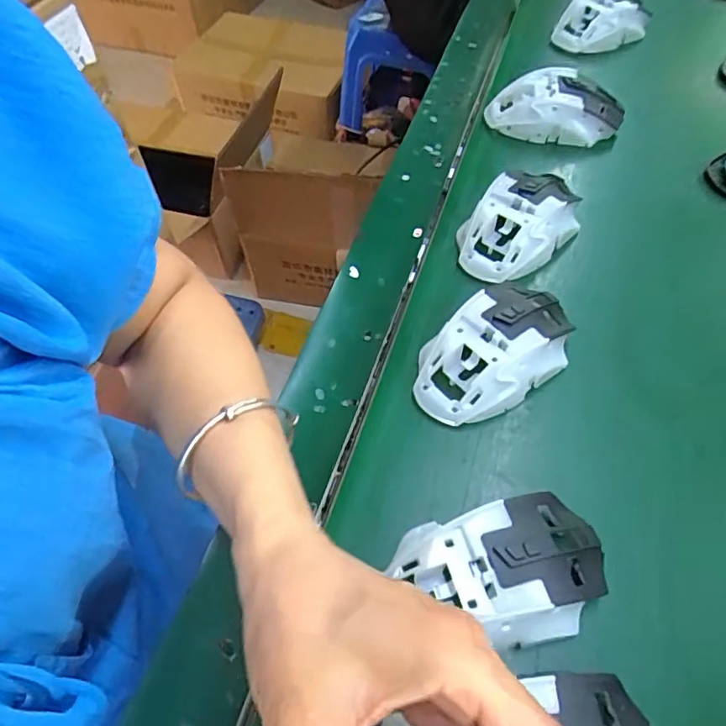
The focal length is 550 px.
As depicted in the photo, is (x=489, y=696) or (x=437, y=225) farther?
(x=437, y=225)

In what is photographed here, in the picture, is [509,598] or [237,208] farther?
[237,208]

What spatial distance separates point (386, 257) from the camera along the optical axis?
407mm

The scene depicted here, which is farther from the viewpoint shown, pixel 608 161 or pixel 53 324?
pixel 608 161

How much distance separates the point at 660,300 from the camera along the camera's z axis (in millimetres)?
404

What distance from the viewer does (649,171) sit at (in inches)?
18.42

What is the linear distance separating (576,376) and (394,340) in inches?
4.76

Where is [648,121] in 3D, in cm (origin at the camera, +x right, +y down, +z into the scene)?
(26.5, -22.5, 50.9)

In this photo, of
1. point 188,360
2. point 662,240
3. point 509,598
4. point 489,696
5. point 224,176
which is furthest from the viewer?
point 224,176

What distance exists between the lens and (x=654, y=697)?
250 mm

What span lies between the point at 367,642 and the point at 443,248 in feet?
1.032

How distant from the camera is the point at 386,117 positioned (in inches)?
52.79

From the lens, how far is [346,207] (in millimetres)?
997

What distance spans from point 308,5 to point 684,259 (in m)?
1.983

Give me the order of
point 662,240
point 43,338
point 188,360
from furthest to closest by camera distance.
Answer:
point 662,240 > point 188,360 > point 43,338

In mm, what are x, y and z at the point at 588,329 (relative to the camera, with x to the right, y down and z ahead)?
(154, -23, 375)

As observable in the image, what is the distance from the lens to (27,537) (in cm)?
19.6

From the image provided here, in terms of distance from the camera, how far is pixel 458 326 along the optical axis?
0.335 meters

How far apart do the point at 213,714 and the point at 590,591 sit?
186 mm

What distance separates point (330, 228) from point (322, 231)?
0.024m

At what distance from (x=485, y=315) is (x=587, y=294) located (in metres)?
0.105

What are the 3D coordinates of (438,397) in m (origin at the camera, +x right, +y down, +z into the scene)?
(0.046, 0.021, 0.333)

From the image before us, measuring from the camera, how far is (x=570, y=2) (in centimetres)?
55.8
